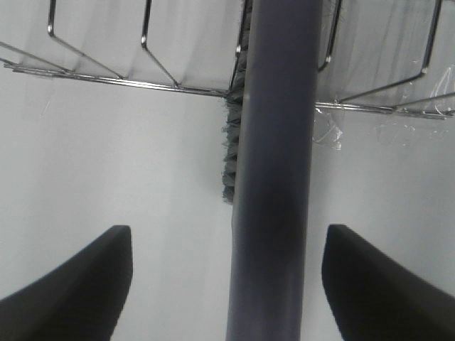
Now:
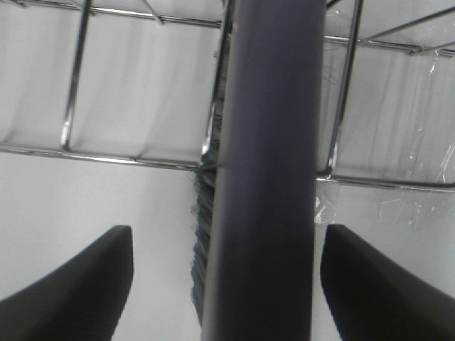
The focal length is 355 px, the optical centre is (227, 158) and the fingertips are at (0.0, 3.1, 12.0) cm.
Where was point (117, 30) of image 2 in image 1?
out of view
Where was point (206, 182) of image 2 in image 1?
[233, 109]
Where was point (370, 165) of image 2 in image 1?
[372, 93]
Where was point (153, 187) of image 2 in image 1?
[192, 112]
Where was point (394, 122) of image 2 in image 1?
[395, 55]
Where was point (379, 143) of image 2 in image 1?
[381, 74]
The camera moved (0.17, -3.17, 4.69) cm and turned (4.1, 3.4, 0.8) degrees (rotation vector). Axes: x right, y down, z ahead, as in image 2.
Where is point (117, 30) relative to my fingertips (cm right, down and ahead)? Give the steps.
In image 1: out of view, so can't triangulate
Depth ≈ 19.8 cm
Right of the camera = (x - centre x) · depth / focal length = (117 - 227) · 19.8 / 355 = -6.1 cm
Down from the camera = (y - centre y) · depth / focal length = (30 - 158) · 19.8 / 355 = -7.1 cm
From the fingertips = (right, down, depth) - fingertips = (-6.1, -7.1, 19.8) - (0.0, 3.1, 12.0) = (-6.1, -10.2, 7.8) cm
Between the fingers? no
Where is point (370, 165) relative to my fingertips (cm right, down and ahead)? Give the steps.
In image 1: (372, 93)
Lens distortion: small
Without the rotation = (372, 93) rotated by (-4.1, -3.4, -0.8) degrees = (346, 118)
Parallax in y = 118 - 165 = -47 px
Pixels from centre = 118 - 158 = -40 px
Depth = (focal length · move down - pixels from centre · move ahead) / parallax = (355 · (-3.17) - (-40) · 4.69) / (-47) = (-1125.35 - (-187.6)) / (-47) = -937.75 / (-47) = 20.0 cm
Right of the camera = (x - centre x) · depth / focal length = (370 - 227) · 20.0 / 355 = 8.1 cm
Down from the camera = (y - centre y) · depth / focal length = (165 - 158) · 20.0 / 355 = 0.4 cm
From the fingertips = (right, down, depth) - fingertips = (8.1, 0.4, 20.0) - (0.0, 3.1, 12.0) = (8.1, -2.7, 8.0) cm
Between the fingers? no
